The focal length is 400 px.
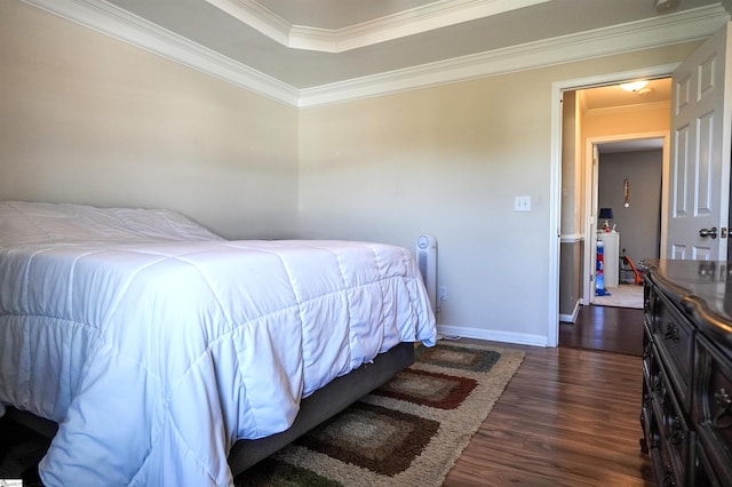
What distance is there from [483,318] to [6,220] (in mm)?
3133

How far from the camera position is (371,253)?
1836 mm

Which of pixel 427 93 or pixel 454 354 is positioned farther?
pixel 427 93

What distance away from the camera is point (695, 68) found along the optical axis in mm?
2436

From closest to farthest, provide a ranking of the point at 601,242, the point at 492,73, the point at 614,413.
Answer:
1. the point at 614,413
2. the point at 492,73
3. the point at 601,242

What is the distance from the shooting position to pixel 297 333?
1.32m

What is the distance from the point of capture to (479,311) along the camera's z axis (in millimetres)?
3379

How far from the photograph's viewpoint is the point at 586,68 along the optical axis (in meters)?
2.98

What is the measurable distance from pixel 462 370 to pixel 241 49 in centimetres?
290

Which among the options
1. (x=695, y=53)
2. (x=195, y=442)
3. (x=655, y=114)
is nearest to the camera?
(x=195, y=442)

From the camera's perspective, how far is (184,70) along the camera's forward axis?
305cm

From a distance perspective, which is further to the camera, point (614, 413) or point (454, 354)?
point (454, 354)

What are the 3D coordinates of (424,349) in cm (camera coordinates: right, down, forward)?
(44, 79, 302)

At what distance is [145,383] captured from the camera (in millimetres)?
1001

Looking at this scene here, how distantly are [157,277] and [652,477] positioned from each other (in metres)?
1.81

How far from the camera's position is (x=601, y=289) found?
5.68 m

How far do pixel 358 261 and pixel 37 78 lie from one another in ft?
7.07

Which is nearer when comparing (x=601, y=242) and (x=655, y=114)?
(x=655, y=114)

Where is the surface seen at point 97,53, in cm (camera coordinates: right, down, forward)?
(-168, -119, 252)

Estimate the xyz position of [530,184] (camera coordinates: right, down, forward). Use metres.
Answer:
(1.29, -0.46, 3.16)

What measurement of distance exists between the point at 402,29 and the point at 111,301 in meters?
2.71

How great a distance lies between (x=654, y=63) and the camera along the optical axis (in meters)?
2.78

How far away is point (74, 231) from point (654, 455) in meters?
2.54
